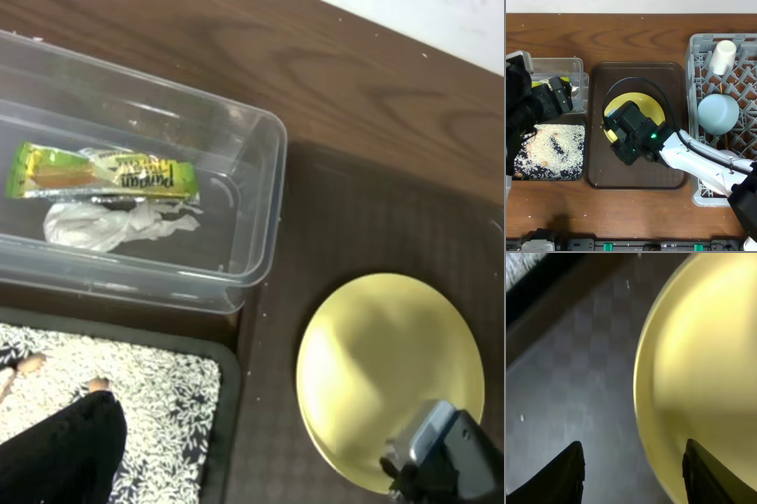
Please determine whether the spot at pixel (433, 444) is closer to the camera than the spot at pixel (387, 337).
yes
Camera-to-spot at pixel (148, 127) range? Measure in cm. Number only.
40.0
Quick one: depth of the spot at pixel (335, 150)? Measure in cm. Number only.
45.8
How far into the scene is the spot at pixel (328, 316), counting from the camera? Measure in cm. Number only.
40.3
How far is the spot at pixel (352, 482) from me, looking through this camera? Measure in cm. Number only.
36.7
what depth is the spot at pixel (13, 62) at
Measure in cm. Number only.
37.0
